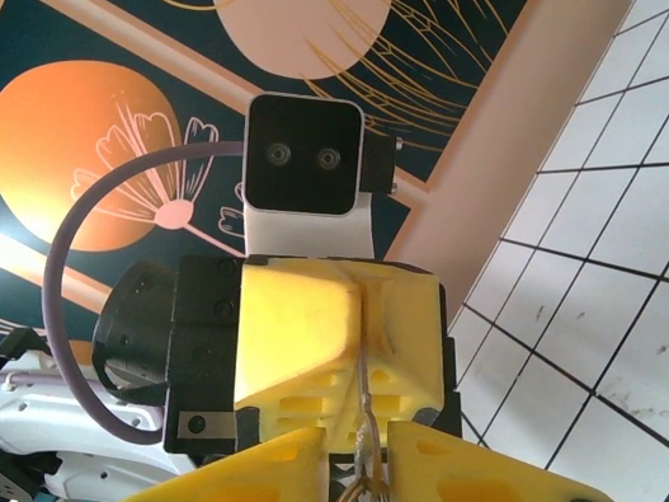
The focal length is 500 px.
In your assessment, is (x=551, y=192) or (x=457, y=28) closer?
(x=551, y=192)

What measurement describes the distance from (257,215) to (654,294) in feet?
1.077

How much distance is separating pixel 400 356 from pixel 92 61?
0.718 meters

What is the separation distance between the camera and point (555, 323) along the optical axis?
463 millimetres

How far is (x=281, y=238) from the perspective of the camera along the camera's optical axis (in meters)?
0.186

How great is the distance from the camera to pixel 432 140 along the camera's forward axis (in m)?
0.724

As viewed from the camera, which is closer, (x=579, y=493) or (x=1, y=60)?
(x=579, y=493)

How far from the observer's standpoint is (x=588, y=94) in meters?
0.636

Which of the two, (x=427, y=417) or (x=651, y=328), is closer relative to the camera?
(x=427, y=417)

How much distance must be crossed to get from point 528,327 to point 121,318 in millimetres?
400

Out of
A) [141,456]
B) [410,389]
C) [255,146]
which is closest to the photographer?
[410,389]

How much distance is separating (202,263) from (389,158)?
3.19 inches

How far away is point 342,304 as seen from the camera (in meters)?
0.100

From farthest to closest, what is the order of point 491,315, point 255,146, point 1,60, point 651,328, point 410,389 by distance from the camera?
point 1,60, point 491,315, point 651,328, point 255,146, point 410,389

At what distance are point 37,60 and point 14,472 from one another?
53.5 cm

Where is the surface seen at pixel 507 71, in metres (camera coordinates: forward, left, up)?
(0.713, -0.246, 0.255)

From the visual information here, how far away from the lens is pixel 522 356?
1.601 feet

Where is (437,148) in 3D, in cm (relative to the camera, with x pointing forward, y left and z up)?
(72.5, -14.9, 14.8)

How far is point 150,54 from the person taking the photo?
2.236 feet

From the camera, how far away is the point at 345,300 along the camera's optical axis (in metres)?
0.100

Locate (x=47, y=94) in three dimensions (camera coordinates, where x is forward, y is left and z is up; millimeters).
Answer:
(677, 383, 208)

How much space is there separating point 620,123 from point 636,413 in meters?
0.333

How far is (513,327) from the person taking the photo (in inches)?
20.84
